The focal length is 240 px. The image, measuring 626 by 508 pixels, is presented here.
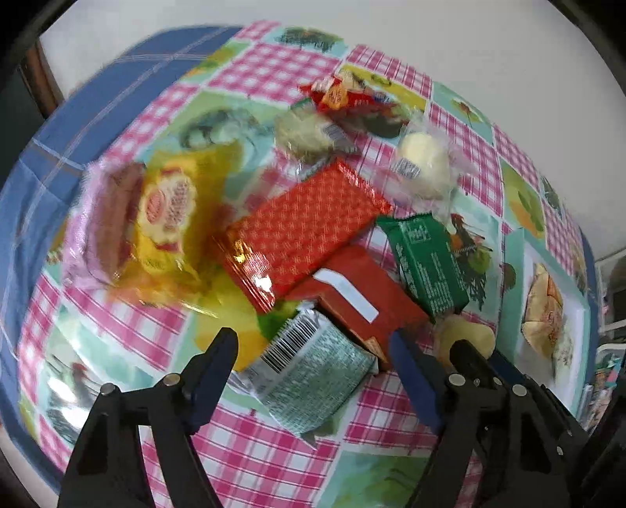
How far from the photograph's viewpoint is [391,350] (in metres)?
0.11

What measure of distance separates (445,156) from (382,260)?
105 mm

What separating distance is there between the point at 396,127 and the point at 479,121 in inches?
7.28

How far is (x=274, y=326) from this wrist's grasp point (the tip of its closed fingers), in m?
0.03

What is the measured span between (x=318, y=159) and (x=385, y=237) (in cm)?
7.8

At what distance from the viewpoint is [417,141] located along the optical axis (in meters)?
0.16

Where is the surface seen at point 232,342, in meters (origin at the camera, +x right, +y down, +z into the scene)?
(-0.036, 0.034, 0.102)

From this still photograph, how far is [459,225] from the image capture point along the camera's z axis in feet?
0.64

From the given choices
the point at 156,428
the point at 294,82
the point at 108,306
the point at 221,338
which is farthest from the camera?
the point at 294,82

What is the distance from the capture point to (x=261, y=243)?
0.14 m

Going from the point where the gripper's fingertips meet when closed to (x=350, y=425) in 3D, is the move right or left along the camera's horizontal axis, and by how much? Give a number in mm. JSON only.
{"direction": "right", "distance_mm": 26}

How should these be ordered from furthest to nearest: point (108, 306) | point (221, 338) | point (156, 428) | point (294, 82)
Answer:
1. point (294, 82)
2. point (108, 306)
3. point (221, 338)
4. point (156, 428)

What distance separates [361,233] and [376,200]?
2.7cm

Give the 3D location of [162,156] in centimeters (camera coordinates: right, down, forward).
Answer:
(-9.3, -7.0, 11.7)

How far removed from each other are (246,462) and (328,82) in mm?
298

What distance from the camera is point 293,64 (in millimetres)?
209

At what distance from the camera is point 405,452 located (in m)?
0.13

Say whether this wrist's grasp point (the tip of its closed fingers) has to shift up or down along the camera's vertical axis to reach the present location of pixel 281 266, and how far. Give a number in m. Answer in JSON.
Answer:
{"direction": "up", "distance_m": 0.036}

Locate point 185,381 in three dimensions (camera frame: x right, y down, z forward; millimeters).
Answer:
(-44, 39, 69)

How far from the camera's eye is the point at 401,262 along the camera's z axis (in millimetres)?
158

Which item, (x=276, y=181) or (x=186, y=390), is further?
(x=276, y=181)

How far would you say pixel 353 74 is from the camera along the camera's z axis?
0.506 ft

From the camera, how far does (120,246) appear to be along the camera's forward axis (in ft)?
0.43

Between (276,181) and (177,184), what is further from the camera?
(276,181)

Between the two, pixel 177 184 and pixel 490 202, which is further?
pixel 490 202

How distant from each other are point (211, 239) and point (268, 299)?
5.3cm

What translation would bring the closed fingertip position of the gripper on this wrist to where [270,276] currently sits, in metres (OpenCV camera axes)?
(-0.024, -0.030, 0.011)
